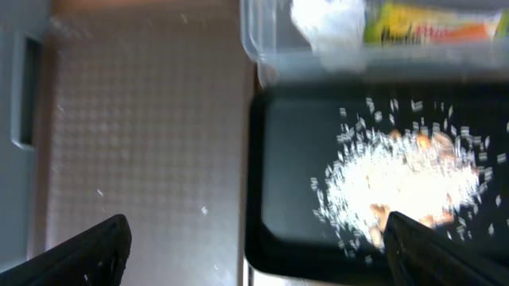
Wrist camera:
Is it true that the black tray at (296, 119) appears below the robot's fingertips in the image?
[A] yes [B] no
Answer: [B] no
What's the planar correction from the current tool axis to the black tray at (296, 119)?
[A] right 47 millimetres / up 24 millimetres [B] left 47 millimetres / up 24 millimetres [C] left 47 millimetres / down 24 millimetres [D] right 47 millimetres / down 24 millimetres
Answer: [D] right 47 millimetres / down 24 millimetres
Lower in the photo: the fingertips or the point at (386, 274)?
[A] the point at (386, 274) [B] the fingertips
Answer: [A] the point at (386, 274)
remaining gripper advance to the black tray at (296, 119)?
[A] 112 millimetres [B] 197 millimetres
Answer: [B] 197 millimetres
